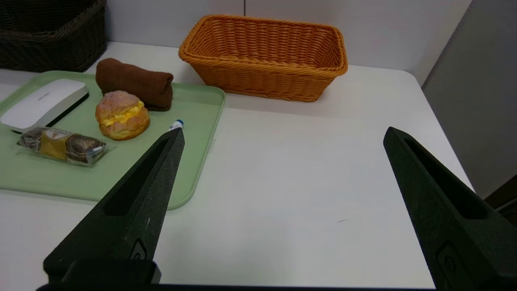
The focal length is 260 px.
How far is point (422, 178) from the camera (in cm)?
8.8
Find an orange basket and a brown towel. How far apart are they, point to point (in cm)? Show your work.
Orange basket: pixel (255, 70), depth ~ 42.8 cm
Brown towel: pixel (119, 76), depth ~ 42.9 cm
Gap across the image ~ 22.5 cm
Depth gap = 42.9 - 42.8 = 0.1 cm
Distance = sqrt(gap across the image**2 + depth gap**2) = sqrt(22.5**2 + 0.1**2) = 22.5 cm
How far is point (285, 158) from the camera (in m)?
0.403
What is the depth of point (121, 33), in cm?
62.2
